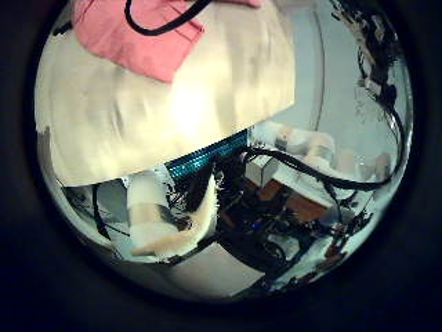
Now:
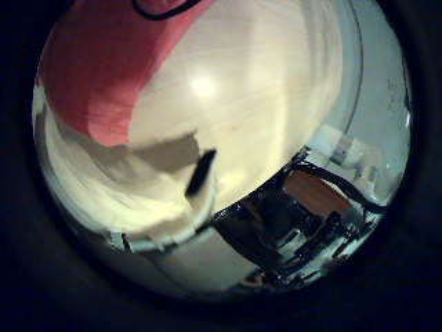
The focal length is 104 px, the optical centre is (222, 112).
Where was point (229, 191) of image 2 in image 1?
[180, 132]
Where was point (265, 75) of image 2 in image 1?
[196, 69]
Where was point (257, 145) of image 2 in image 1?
[194, 101]
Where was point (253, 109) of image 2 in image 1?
[191, 81]
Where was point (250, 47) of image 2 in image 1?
[190, 59]
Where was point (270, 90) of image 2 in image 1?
[199, 75]
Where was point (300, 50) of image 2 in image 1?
[220, 61]
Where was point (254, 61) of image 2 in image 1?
[192, 64]
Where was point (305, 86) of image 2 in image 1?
[227, 80]
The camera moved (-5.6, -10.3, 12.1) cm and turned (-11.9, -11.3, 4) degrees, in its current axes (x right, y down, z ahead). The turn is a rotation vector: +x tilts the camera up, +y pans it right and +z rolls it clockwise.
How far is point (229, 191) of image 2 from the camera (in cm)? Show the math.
In image 1: (180, 132)
Lens distortion: too large to triangulate
Estimated depth: about 11.6 cm
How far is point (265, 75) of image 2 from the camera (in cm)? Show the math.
In image 1: (196, 69)
Lens distortion: small
Without the rotation = (196, 69) rotated by (11.9, 11.3, -4) degrees = (211, 44)
Parallax in x = 211 - 265 = -54 px
Pixels from centre = 211 - 222 = -11 px
Depth = (focal length * move right - pixels from centre * move ahead) / parallax = (104 * (-5.6) - (-11) * 12.1) / (-54) = (-582.4 - (-133.1)) / (-54) = -449.3 / (-54) = 8.3 cm
